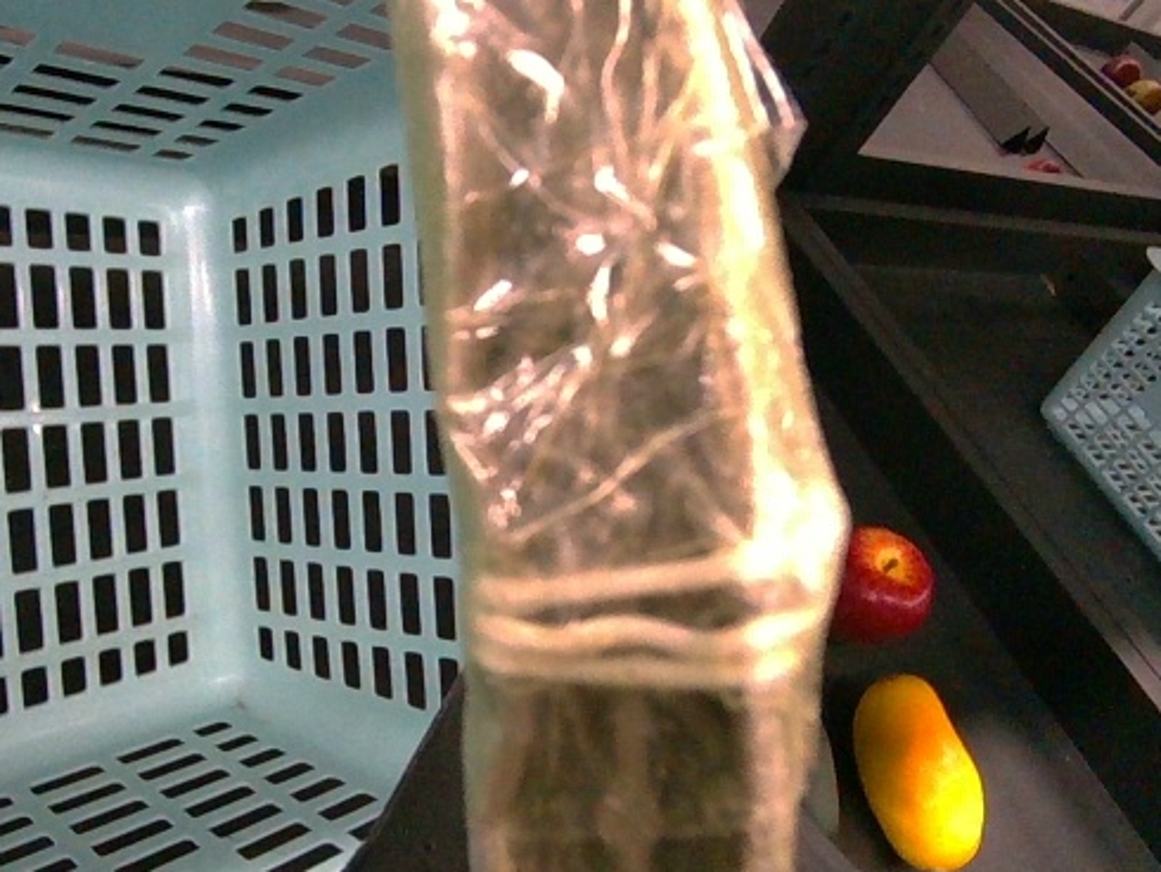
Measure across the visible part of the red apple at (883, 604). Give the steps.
Actual size ≈ 8.0 cm
Edges: (875, 642), (899, 534)
Apparent size = √((899 - 875)² + (642 - 534)²) = 111 px
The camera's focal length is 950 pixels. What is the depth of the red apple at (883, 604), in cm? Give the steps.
Distance = focal length · actual size / apparent size = 950 · 8.0 / 111 = 68.5 cm
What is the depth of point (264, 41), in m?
0.251
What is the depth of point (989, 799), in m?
0.643
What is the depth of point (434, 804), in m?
0.068
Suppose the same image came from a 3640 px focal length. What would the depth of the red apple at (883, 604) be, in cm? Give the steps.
Distance = focal length · actual size / apparent size = 3640 · 8.0 / 111 = 262.3 cm
